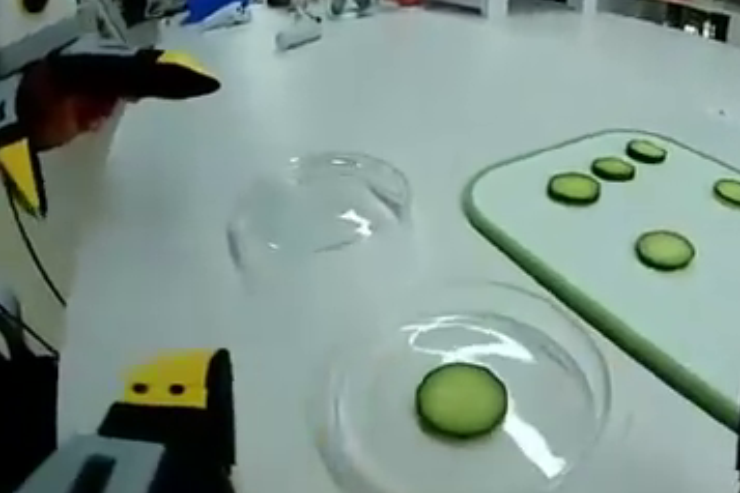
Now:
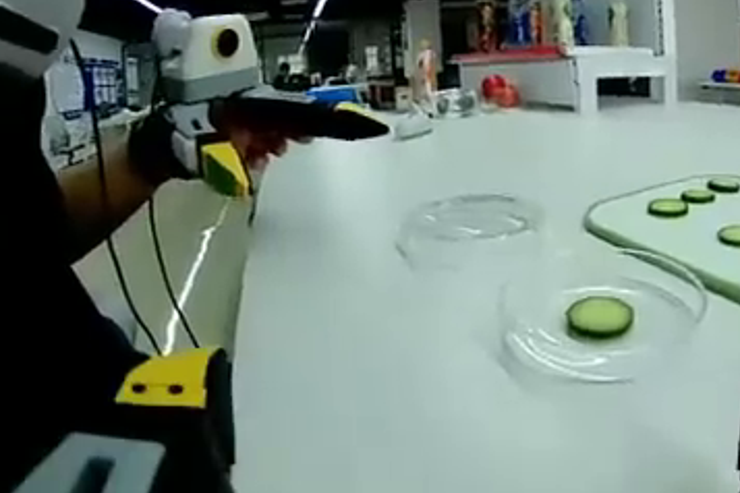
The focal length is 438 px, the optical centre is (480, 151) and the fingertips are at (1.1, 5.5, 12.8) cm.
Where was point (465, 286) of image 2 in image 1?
[305, 313]
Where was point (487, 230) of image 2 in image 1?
[343, 217]
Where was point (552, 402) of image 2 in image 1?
out of view
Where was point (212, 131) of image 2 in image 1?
[14, 121]
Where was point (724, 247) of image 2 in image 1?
[643, 271]
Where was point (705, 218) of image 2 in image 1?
[621, 212]
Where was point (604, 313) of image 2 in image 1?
[467, 397]
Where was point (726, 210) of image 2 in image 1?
[647, 198]
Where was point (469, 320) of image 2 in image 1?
[303, 377]
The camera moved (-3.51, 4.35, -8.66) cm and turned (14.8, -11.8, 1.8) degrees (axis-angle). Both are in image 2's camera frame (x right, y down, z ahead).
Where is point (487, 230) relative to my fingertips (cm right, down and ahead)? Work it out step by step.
Same point in image 1: (343, 217)
Lens distortion: small
Without the rotation = (343, 217) rotated by (-14.8, 11.8, -1.8) degrees = (435, 338)
Disparity in y = 338 - 230 = 108 px
Pixels from centre = 338 - 151 = 187 px
Depth = (focal length * move down - pixels from centre * move ahead) / disparity = (438 * 4.35 - 187 * (-8.66)) / 108 = (1905.3 - (-1619.42)) / 108 = 3524.72 / 108 = 32.6 cm
Right of the camera = (x - centre x) * depth / focal length = (487 - 480) * 32.6 / 438 = 0.5 cm
Down from the camera = (y - centre y) * depth / focal length = (230 - 151) * 32.6 / 438 = 5.9 cm
Offset = (right, down, depth) - fingertips = (0.5, 5.9, 32.6) - (1.1, 5.5, 12.8) = (-0.6, 0.4, 19.8) cm
Between the fingers? no
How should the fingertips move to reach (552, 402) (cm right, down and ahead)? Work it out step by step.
Same point in image 1: out of view, so can't triangulate
Depth ~ 14.7 cm
Right of the camera ~ 2.8 cm
Down from the camera ~ 9.7 cm
Offset = (right, down, depth) - fingertips = (2.8, 9.7, 14.7) - (1.1, 5.5, 12.8) = (1.7, 4.2, 1.9) cm
Between the fingers? no
